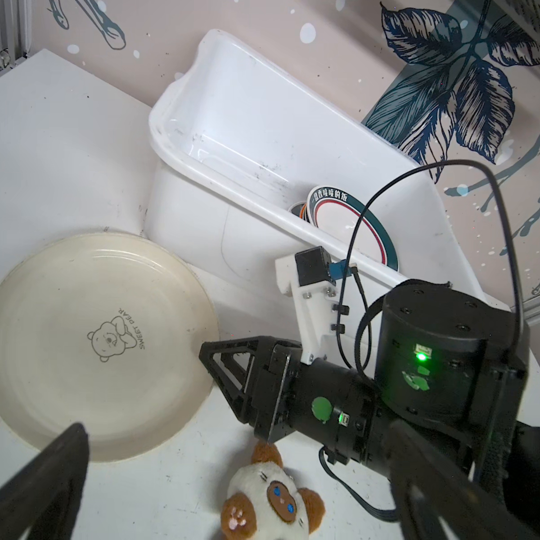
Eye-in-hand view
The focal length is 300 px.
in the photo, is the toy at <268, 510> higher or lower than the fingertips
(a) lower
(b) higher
a
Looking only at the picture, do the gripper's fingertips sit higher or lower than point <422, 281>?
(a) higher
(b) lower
b
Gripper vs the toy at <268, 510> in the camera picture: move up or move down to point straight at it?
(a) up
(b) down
b
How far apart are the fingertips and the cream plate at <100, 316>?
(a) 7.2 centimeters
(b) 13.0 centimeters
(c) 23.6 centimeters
c
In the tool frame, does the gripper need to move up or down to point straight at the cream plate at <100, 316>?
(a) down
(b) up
a
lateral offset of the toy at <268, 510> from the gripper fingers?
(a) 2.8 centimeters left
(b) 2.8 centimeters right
b
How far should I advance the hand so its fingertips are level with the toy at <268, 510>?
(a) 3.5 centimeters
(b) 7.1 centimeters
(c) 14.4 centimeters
b
